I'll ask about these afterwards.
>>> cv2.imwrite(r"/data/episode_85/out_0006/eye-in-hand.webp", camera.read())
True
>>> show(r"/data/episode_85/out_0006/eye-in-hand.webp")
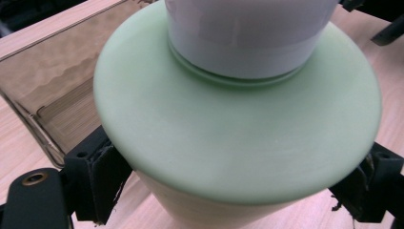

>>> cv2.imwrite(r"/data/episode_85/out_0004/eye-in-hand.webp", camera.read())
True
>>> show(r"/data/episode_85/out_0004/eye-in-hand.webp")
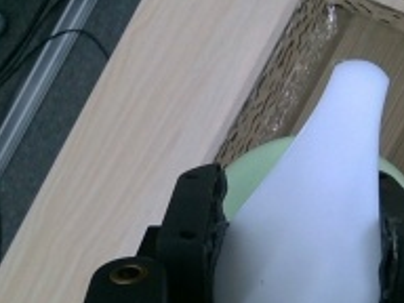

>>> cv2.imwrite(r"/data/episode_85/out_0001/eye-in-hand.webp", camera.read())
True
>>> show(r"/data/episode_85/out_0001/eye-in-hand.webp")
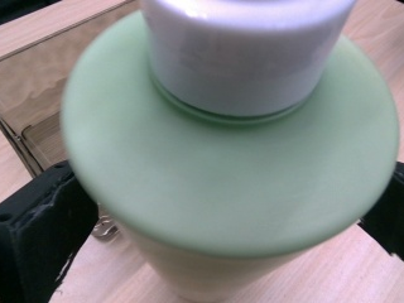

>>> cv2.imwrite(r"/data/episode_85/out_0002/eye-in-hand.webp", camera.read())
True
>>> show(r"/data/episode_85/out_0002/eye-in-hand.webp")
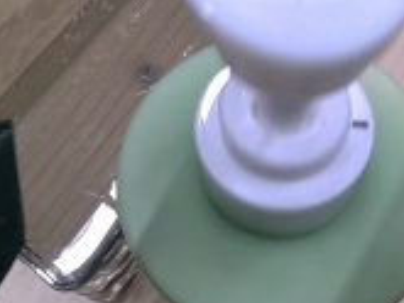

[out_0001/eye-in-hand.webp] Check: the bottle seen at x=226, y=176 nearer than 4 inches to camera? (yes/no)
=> Yes.
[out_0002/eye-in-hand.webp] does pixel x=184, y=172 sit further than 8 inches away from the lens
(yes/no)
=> No.
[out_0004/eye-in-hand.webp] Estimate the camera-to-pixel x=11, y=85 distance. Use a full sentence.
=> Pixel x=11, y=85 appears at a camera distance of 52.1 inches.
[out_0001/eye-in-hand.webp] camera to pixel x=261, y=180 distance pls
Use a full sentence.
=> The distance from the camera to pixel x=261, y=180 is 2.4 inches.
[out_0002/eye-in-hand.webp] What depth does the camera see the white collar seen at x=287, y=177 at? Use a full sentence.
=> The z-distance from the camera to the white collar seen at x=287, y=177 is 4.0 inches.
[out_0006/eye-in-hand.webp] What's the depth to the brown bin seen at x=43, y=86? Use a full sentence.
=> From where the picture was taken, the brown bin seen at x=43, y=86 is about 9.8 inches away.
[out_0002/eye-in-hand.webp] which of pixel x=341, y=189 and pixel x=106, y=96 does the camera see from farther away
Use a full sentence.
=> Of pixel x=341, y=189 and pixel x=106, y=96, the one farther from the camera is pixel x=106, y=96.
